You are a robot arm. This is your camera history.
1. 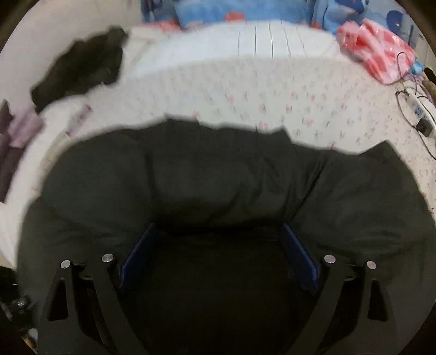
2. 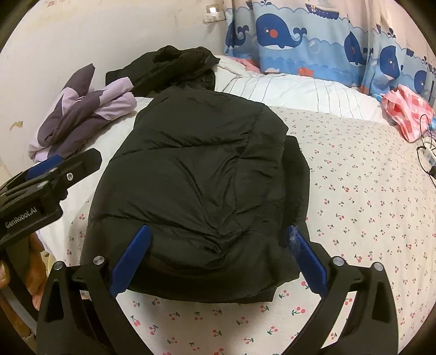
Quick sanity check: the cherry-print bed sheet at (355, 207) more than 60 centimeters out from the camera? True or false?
false
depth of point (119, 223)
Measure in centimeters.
about 13.7 centimeters
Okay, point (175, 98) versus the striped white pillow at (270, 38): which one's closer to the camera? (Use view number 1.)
point (175, 98)
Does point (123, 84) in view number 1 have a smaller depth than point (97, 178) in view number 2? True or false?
false
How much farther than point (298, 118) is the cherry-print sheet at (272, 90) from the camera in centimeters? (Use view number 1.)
about 4.3 centimeters
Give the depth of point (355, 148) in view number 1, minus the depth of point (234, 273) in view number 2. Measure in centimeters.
7.1 centimeters
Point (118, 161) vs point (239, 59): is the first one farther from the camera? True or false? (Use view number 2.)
false
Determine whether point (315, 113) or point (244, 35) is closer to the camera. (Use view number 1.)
point (315, 113)
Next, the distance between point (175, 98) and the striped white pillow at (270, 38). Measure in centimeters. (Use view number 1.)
about 40.7 centimeters
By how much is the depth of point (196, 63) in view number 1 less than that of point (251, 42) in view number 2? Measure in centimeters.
34.1 centimeters
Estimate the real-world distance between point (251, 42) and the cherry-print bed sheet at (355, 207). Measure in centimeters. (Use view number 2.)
about 101.8 centimeters
